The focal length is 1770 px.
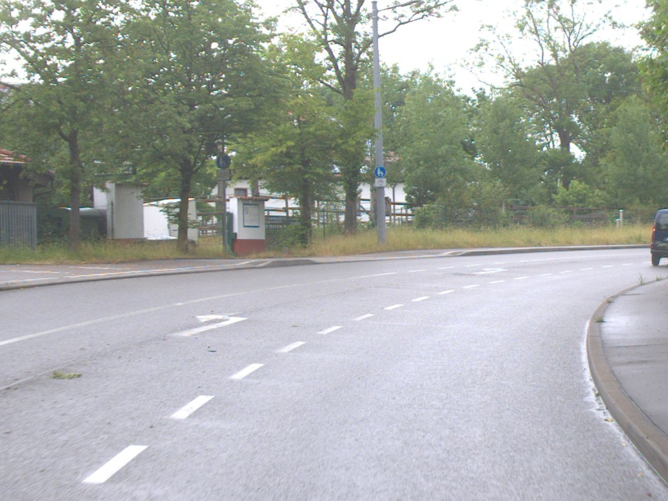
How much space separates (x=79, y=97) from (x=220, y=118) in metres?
10.1

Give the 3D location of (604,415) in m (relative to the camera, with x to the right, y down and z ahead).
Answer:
(2.09, 1.27, 13.66)

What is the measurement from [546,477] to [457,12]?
61.4m

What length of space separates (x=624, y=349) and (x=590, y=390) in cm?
322

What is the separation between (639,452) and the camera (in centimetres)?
1139

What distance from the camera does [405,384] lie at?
51.3 feet

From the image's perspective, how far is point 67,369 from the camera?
51.6 feet

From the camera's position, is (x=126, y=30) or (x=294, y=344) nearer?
(x=294, y=344)

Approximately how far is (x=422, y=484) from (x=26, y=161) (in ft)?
128

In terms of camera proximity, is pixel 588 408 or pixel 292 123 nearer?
pixel 588 408

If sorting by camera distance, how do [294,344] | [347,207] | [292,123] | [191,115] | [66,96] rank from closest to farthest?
1. [294,344]
2. [66,96]
3. [191,115]
4. [292,123]
5. [347,207]

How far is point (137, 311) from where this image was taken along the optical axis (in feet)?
78.4

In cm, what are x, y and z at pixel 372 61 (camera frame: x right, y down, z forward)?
(146, -714, 6690)

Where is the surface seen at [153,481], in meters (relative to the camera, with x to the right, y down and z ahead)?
(-1.00, 1.27, 9.82)

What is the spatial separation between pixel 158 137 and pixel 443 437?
30.9m

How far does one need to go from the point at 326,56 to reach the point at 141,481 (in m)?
50.3

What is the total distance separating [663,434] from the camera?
11.6 meters

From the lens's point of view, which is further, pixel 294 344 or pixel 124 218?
pixel 124 218

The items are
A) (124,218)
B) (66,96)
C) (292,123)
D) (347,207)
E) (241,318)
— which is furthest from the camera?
(347,207)

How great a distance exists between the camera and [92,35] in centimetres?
4129

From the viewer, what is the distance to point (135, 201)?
165 ft

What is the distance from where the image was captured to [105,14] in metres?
43.6

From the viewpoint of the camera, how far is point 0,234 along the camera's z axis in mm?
43393
